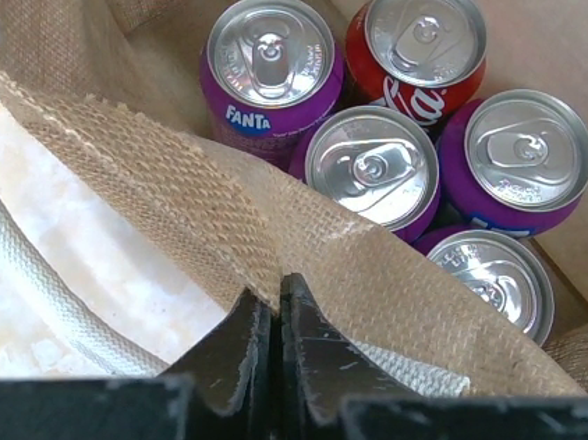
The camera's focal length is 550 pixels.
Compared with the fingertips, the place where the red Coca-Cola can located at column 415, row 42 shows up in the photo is higher.
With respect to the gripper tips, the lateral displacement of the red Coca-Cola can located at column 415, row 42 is 5.7 centimeters right.
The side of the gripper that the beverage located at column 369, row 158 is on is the right.
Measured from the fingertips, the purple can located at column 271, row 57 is 12.0 centimeters away.
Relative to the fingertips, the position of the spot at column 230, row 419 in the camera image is lower.
